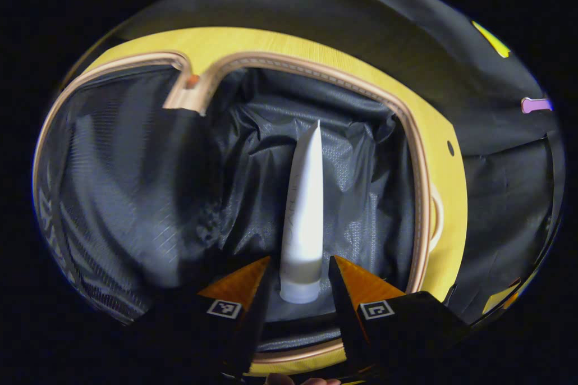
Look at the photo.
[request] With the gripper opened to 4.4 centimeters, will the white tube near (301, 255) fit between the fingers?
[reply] yes
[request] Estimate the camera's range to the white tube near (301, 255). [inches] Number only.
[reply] 4.8
